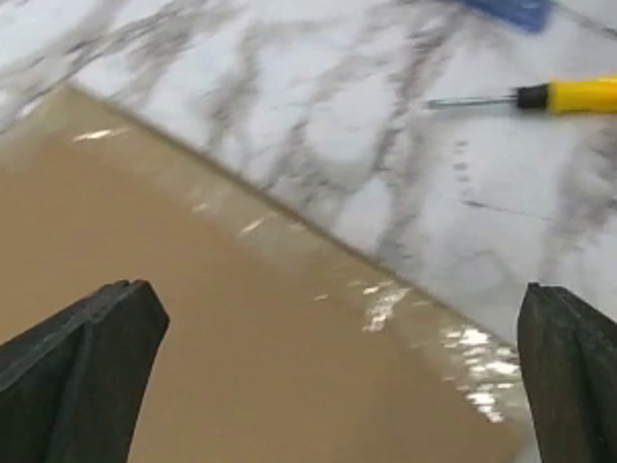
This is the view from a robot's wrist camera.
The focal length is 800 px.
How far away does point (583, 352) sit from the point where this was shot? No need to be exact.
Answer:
11 cm
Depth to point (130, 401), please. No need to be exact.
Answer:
14 cm
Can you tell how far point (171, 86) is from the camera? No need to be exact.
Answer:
46 cm
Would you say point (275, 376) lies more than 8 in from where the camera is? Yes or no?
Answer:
yes
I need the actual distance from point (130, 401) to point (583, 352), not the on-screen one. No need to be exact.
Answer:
8 cm
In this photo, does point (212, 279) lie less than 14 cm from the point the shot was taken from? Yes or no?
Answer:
no
